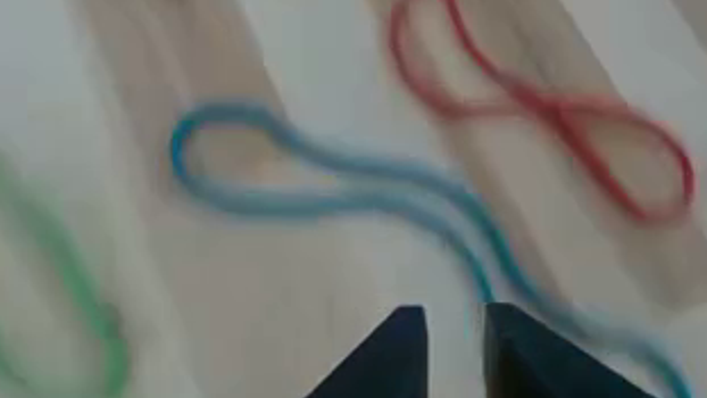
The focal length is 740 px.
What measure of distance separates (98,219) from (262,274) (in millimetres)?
42

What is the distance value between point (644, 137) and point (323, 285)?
0.095 meters

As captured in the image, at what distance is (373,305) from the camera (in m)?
0.174

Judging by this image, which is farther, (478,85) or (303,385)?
(478,85)

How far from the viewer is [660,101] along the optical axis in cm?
20.0

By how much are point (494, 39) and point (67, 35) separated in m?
0.115

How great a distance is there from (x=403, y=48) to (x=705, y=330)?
10.7 cm

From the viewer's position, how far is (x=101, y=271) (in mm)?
175

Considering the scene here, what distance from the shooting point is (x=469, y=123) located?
19.4cm

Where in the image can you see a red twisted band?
(542,94)

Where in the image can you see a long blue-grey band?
(396,205)

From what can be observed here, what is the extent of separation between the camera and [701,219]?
0.612 ft

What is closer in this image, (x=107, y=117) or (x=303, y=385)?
(x=303, y=385)

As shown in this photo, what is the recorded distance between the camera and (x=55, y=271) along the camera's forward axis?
174mm

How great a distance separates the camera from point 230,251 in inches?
7.01

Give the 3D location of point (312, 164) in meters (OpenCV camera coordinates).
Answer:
(-0.010, -0.009, 0.188)

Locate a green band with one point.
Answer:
(5, 269)

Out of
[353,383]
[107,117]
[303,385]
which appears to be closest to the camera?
[353,383]

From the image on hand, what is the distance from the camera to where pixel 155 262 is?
17.6 cm

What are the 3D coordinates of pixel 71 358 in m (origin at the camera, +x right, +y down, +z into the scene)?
(-0.062, 0.035, 0.167)
